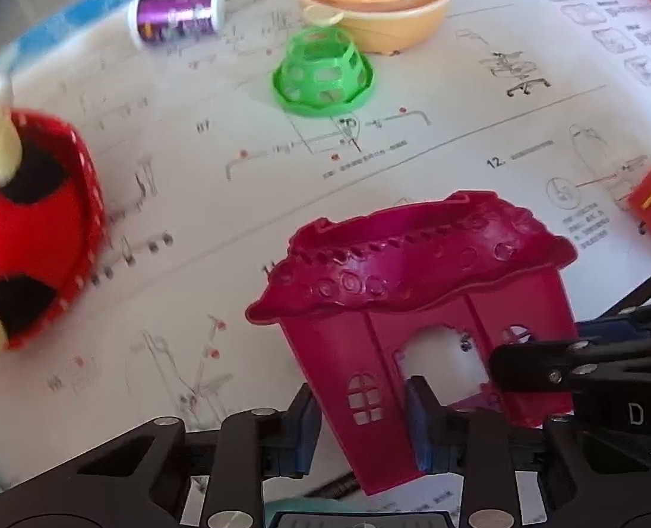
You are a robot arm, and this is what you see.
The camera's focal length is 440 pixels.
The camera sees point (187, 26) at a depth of 28 cm.
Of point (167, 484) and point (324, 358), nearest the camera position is point (167, 484).
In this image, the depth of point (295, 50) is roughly 24 cm.
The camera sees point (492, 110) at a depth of 25 cm.
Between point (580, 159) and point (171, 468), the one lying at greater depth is point (580, 159).
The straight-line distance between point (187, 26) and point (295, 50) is 11 cm.
